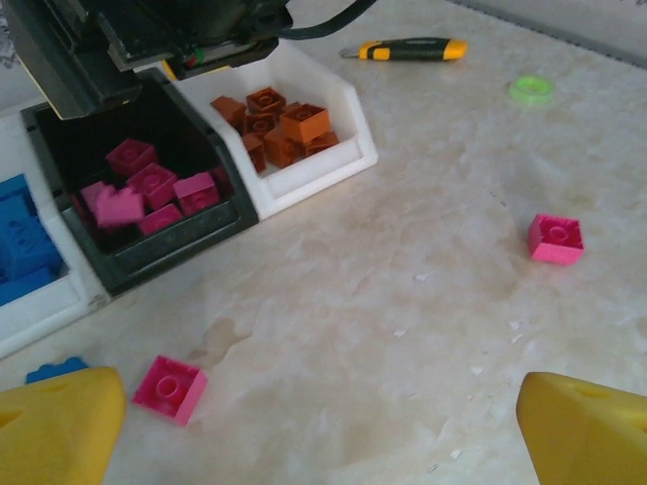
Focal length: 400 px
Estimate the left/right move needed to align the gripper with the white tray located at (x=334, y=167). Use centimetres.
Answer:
Approximately 1.2 cm right.
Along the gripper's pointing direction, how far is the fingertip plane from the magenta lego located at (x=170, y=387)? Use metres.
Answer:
Around 0.112 m to go.
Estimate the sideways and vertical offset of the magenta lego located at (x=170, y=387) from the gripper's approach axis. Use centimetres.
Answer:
Shift 9.2 cm left and 11.4 cm down.
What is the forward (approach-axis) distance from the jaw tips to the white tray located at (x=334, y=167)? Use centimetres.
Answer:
Approx. 26.2 cm.
